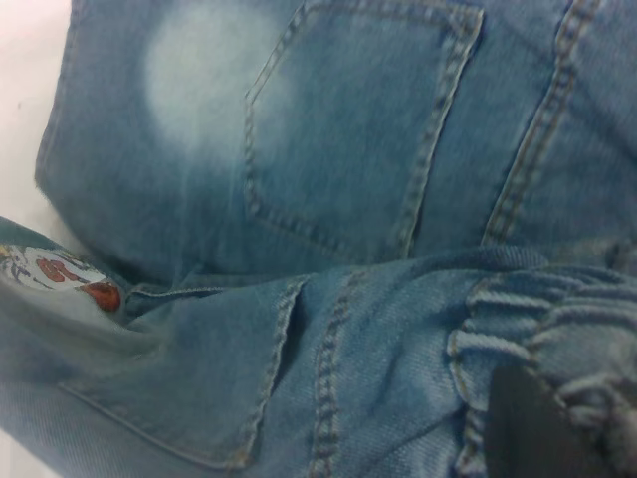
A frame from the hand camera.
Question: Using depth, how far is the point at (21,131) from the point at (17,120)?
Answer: 1.3 centimetres

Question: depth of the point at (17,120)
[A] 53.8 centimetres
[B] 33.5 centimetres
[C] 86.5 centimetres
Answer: A

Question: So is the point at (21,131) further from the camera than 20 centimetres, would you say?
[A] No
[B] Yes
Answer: B

